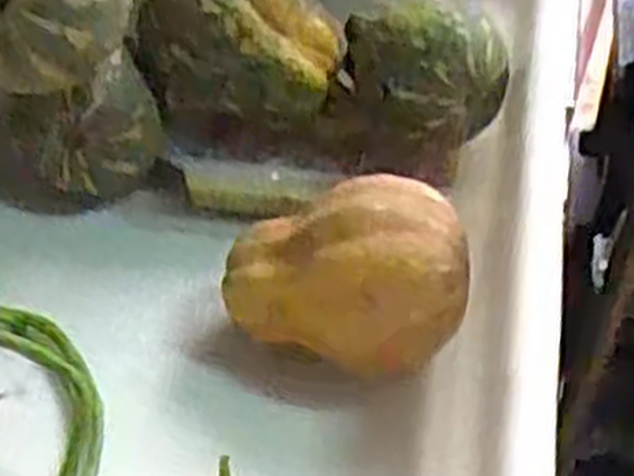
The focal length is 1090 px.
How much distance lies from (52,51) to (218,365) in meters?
0.189

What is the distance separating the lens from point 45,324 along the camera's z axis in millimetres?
601

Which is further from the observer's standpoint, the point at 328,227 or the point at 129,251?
the point at 129,251

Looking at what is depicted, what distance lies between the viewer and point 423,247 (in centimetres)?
54.9

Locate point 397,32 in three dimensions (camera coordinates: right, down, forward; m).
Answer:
(0.044, -0.114, 0.630)

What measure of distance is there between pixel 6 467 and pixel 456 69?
1.082 ft

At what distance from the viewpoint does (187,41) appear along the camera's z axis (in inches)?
24.74

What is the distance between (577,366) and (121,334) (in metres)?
0.980

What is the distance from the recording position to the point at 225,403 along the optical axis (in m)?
0.583

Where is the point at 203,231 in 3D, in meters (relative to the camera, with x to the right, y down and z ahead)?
(-0.071, -0.004, 0.679)

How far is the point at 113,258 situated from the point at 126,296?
0.033 metres

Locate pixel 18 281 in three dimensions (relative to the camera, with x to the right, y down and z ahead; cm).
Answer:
(-17.3, 2.5, 62.0)

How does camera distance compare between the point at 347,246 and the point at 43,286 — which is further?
the point at 43,286

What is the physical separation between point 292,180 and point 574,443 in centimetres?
90.9

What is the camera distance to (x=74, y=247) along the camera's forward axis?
66.3 centimetres

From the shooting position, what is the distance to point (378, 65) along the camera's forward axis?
632 millimetres

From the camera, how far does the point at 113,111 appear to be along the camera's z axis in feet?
2.114

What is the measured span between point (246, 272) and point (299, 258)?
0.037 meters

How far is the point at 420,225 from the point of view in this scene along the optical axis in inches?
21.76

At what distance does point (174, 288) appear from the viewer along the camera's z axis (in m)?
0.643

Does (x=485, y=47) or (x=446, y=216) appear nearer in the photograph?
(x=446, y=216)
